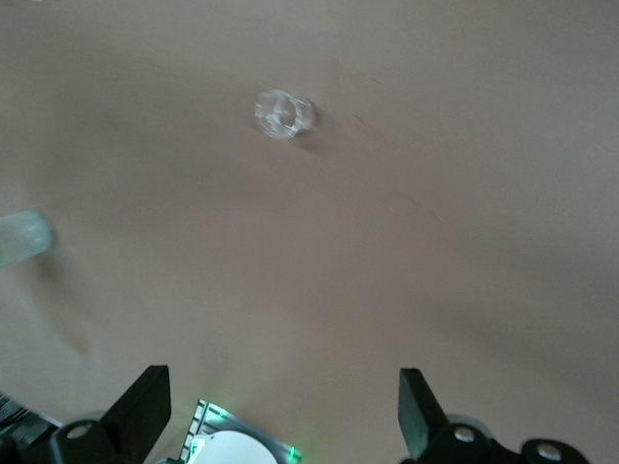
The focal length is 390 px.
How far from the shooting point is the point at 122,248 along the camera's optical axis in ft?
1.992

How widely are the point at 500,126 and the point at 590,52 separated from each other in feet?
0.318

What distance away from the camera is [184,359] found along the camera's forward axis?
64.3 centimetres

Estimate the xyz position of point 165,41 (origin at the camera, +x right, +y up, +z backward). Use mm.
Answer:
(-177, 235, -482)

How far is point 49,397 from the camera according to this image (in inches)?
30.82

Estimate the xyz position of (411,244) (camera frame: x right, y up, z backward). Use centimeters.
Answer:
(12.4, -1.5, -47.3)

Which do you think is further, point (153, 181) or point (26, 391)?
point (26, 391)

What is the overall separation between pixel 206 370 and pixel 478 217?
0.476 m

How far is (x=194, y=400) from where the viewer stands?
668 millimetres

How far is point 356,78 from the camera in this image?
1.418ft

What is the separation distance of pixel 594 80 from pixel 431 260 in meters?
0.243

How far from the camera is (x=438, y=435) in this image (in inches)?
4.26

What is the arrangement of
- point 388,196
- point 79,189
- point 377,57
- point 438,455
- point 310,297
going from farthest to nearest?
1. point 79,189
2. point 310,297
3. point 388,196
4. point 377,57
5. point 438,455

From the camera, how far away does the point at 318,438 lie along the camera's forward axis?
613 millimetres

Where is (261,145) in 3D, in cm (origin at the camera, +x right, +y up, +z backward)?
(-5.9, 10.8, -48.8)

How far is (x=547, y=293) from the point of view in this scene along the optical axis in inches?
17.53

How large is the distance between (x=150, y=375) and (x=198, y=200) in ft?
1.394

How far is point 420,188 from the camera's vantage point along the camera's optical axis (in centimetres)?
44.9

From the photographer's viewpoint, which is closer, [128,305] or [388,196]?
[388,196]

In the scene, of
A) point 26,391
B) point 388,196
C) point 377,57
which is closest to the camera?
point 377,57

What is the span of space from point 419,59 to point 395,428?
493 millimetres

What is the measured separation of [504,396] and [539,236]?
221 millimetres
